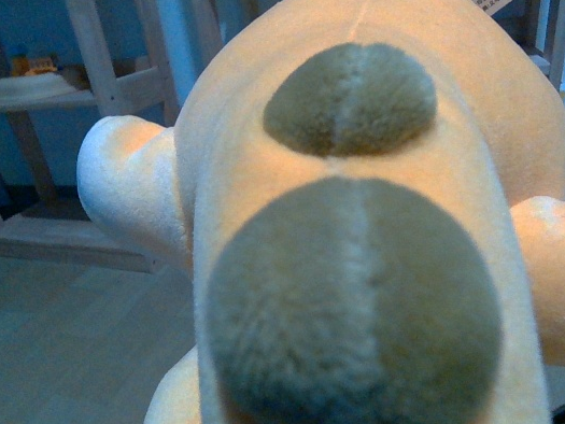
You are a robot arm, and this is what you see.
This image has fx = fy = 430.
Quick check: how far is the spot at [425, 245] from the spot at [351, 116]? [centimetres] Number only. -> 2.2
Range to the spot at [425, 245]? [centimetres] Number only. -> 6.2
Which has more distance from the camera: the spot at [337, 224] or the spot at [535, 185]? -> spot at [535, 185]
The spot at [469, 83] or the spot at [125, 131]: which one is nearer the camera? -> spot at [469, 83]
